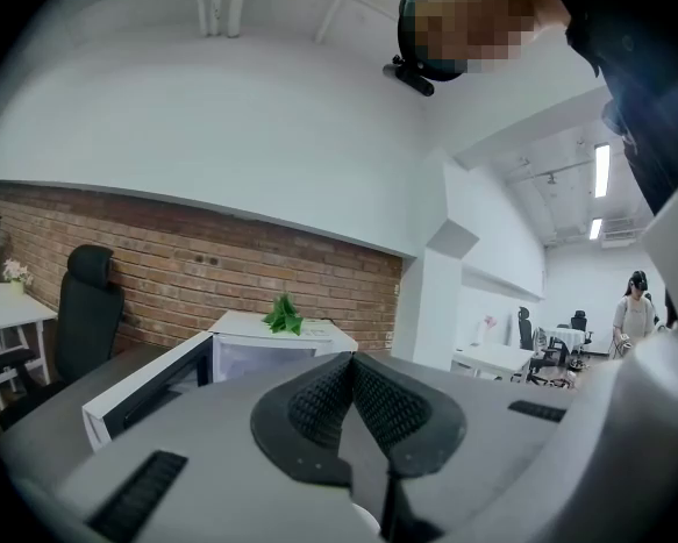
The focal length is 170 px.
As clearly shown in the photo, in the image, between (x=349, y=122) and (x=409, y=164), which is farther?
(x=409, y=164)

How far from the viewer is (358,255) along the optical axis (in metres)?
0.997

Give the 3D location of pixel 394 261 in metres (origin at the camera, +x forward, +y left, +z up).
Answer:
(1.099, -0.362, 0.068)

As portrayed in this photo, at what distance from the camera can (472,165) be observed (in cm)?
95.0

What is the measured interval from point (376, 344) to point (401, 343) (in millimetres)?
158

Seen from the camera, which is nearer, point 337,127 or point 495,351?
point 337,127

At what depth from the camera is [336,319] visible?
929 mm

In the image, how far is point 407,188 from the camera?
3.314 ft

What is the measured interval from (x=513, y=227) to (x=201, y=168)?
3.409m

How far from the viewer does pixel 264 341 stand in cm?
44.6

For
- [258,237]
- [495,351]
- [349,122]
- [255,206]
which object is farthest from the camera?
[495,351]

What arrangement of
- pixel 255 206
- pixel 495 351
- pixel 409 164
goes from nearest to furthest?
1. pixel 255 206
2. pixel 409 164
3. pixel 495 351

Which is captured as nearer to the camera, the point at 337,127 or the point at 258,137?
the point at 258,137

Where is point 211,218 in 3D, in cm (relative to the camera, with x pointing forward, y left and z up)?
(71.1, 60.2, 24.7)

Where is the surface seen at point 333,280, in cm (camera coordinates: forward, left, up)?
(93.3, 3.2, -5.0)

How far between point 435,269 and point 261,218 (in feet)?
3.243

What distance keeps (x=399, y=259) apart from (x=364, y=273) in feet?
0.941

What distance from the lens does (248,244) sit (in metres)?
0.778

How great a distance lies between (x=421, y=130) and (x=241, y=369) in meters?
1.968

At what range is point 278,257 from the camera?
0.830 m

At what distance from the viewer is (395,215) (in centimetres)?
95.6

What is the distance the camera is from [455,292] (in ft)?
3.411

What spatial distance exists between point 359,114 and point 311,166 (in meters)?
0.596
